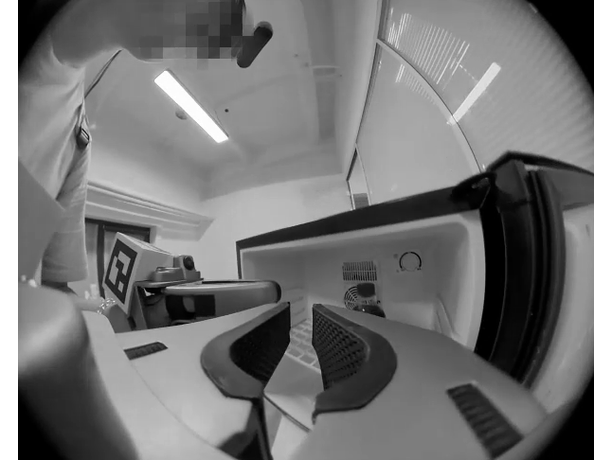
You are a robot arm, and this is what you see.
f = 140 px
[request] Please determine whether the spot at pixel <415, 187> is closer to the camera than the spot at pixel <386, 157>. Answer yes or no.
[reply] Yes.
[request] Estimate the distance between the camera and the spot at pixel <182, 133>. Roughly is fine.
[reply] 5 ft.
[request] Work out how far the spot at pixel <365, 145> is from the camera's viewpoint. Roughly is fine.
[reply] 4 ft.
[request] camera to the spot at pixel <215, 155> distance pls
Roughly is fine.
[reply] 8 ft.
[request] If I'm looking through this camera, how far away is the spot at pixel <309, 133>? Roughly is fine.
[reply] 7 ft.
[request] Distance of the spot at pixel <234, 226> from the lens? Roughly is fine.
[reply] 8 ft.
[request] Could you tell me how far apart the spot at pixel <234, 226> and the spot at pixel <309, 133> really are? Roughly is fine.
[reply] 7 ft.
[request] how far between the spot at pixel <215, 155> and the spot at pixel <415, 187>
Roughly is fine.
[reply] 10 ft.
